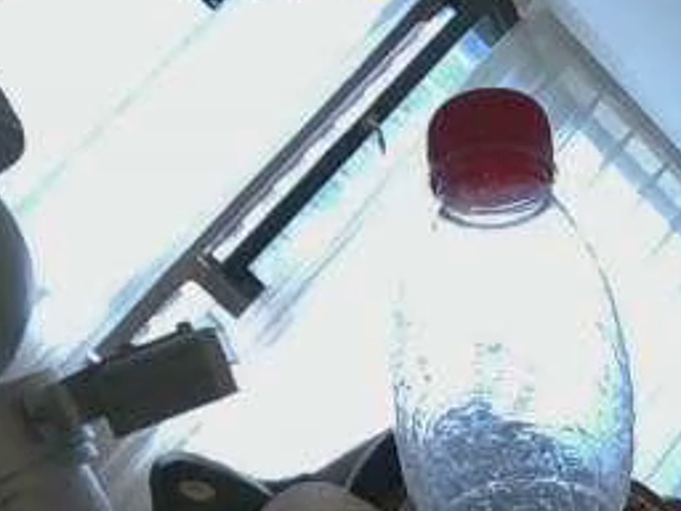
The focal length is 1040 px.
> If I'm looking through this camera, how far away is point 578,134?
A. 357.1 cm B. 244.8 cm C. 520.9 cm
A
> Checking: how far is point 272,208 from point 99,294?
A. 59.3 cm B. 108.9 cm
A
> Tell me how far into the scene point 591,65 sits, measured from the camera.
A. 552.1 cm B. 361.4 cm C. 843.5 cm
B
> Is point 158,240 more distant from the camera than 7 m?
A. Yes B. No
B
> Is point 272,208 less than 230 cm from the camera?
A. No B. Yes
A
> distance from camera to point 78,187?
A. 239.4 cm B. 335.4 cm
B
